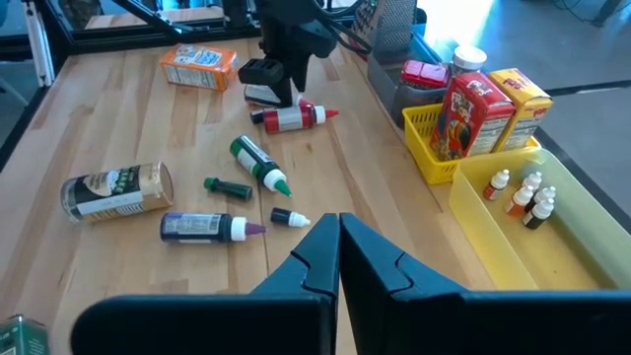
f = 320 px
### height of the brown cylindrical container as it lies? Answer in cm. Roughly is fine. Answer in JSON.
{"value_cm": 5}

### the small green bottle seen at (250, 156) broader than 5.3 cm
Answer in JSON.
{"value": false}

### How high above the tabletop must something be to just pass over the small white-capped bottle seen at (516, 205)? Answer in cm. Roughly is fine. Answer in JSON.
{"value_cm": 4}

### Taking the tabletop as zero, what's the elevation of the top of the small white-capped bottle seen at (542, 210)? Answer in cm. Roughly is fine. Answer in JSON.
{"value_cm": 4}

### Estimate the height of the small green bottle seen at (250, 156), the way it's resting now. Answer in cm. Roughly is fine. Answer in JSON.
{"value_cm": 3}

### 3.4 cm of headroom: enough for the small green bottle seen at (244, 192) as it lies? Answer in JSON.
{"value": true}

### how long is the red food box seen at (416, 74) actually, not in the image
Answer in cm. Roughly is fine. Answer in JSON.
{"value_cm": 7}

